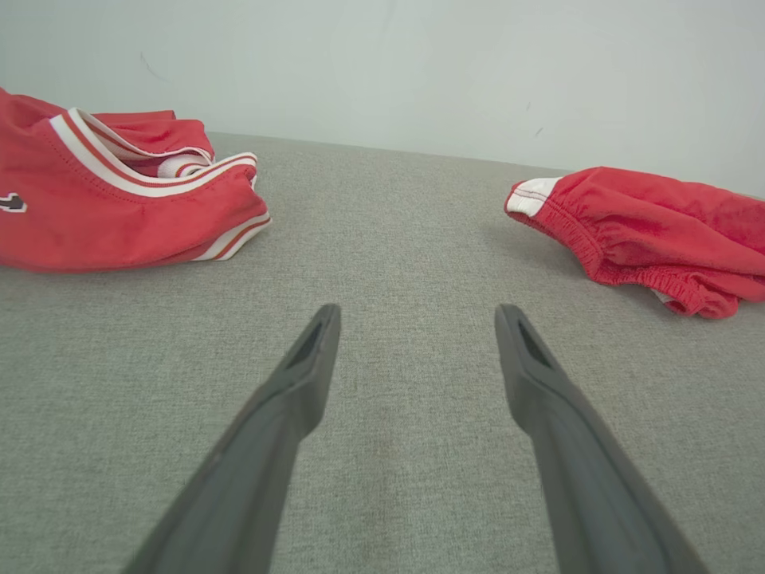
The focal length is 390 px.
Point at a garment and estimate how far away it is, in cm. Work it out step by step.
Pixel: (54, 188)
Edge pixels: (74, 108), (88, 270)
Size in pixels = √((88 − 74)² + (270 − 108)²) = 163 px
Actual size ≈ 8.8 cm
Distance from the camera = focal length × actual size / size in pixels = 390 × 8.8 / 163 = 21.1 cm
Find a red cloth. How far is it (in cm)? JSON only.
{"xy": [681, 237], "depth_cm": 27.3}
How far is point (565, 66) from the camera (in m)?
0.579
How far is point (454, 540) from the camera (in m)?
0.168
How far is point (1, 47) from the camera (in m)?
0.459
